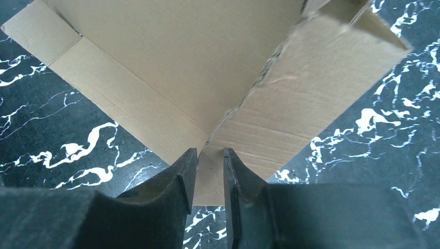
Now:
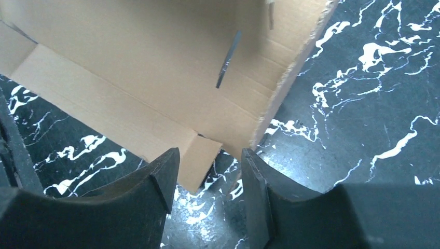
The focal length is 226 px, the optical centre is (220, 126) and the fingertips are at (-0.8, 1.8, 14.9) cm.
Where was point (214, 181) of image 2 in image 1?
[203, 217]
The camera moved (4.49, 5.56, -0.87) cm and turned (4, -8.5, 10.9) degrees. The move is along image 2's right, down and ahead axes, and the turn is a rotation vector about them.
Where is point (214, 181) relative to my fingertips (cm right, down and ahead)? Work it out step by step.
Same point in image 1: (203, 217)
Lens distortion: small
With the camera's turn undone = (203, 217) rotated by (-4, 8.5, -10.9) degrees = (256, 235)
Disparity in y = 235 - 181 = 54 px
Pixels from centre = 235 - 126 = 109 px
Depth = (focal length * move down - pixels from centre * move ahead) / disparity = (226 * 5.56 - 109 * (-0.87)) / 54 = (1256.56 - (-94.83)) / 54 = 1351.39 / 54 = 25.0 cm
Right of the camera = (x - centre x) * depth / focal length = (214 - 220) * 25.0 / 226 = -0.7 cm
Down from the camera = (y - centre y) * depth / focal length = (181 - 126) * 25.0 / 226 = 6.1 cm
From the fingertips = (right, down, depth) - fingertips = (-0.7, 6.1, 25.0) - (-0.8, 1.8, 14.9) = (0.1, 4.3, 10.1) cm
Between the fingers? no
